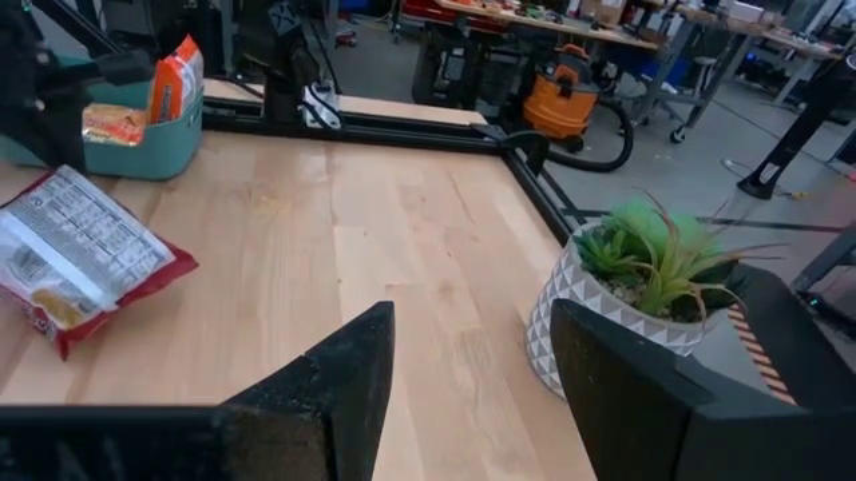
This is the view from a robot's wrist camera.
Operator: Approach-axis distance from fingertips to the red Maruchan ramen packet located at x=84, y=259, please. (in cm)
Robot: Roughly 19.8 cm ahead of the tips.
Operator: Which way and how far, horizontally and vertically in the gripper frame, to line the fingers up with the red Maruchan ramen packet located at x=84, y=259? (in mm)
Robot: It's 269 mm left and 69 mm down in the gripper's frame.
